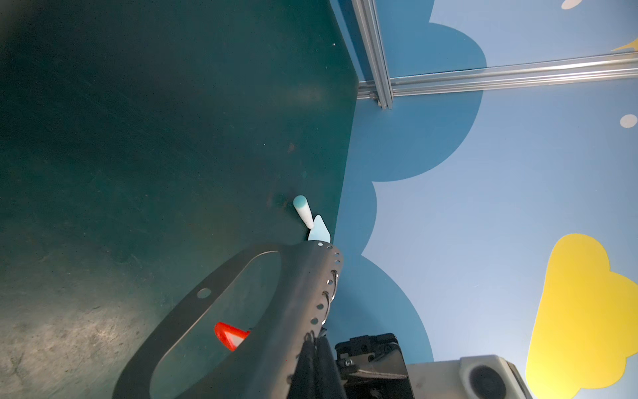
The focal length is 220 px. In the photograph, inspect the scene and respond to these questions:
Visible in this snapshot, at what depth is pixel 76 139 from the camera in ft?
0.514

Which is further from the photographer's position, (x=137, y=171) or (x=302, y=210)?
(x=302, y=210)

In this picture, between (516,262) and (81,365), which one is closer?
(81,365)

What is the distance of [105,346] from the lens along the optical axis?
0.190m

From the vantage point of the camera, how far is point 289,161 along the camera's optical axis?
395 mm

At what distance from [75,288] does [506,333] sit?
2.543 feet

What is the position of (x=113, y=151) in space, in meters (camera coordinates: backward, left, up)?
(-0.176, 0.157, 0.051)

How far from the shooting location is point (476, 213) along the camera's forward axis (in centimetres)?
57.5

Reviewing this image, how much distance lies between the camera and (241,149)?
0.957 ft

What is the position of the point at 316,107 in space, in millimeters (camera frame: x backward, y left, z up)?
(-449, -4, 212)

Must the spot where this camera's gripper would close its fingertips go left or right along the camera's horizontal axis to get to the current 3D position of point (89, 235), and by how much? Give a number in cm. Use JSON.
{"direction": "left", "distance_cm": 17.0}

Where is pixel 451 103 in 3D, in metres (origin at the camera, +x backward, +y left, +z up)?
(-0.603, -0.372, 0.295)

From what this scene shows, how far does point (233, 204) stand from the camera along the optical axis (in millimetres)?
294

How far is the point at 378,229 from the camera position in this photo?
0.665m

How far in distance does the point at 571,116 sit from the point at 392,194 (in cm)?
41.1

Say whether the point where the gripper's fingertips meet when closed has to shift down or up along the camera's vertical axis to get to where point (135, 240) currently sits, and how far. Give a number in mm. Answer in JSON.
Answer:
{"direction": "up", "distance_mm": 35}

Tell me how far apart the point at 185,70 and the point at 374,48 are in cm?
40.8

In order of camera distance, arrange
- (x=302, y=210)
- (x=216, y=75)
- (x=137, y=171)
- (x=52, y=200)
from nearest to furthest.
(x=52, y=200)
(x=137, y=171)
(x=216, y=75)
(x=302, y=210)

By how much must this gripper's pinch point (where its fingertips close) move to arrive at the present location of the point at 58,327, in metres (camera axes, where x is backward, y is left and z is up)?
(-0.068, 0.186, -0.020)

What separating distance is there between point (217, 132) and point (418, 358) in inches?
27.27

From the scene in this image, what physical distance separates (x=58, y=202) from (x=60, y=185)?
0.038 ft

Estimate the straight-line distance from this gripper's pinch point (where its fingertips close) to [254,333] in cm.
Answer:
4.1

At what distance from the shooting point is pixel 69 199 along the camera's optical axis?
0.158 metres

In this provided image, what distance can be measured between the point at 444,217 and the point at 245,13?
0.592 metres

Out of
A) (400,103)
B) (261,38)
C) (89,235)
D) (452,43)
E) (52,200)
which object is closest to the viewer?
(52,200)

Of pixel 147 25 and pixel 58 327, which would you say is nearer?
pixel 58 327

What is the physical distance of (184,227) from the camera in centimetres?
23.9
